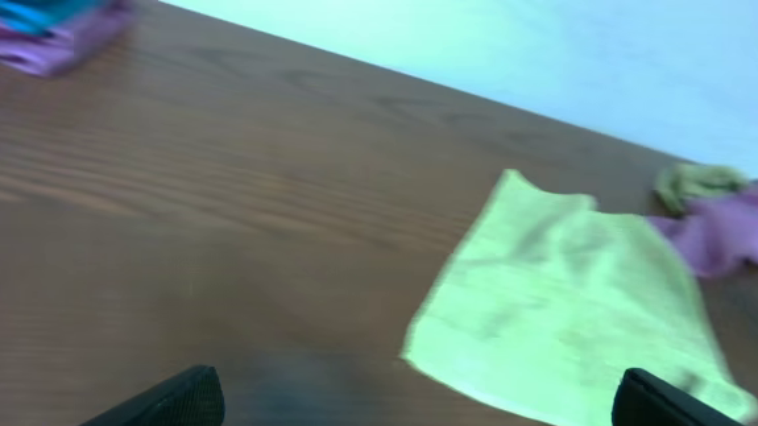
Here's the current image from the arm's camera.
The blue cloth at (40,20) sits 405mm from the gripper's fingertips.
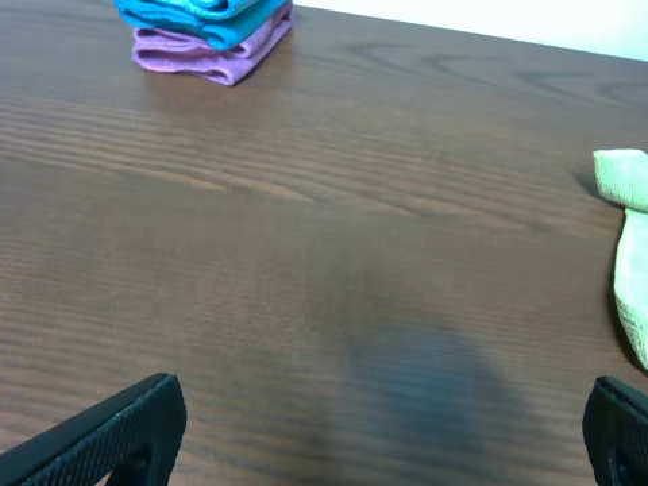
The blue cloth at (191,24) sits 383mm from the gripper's fingertips.
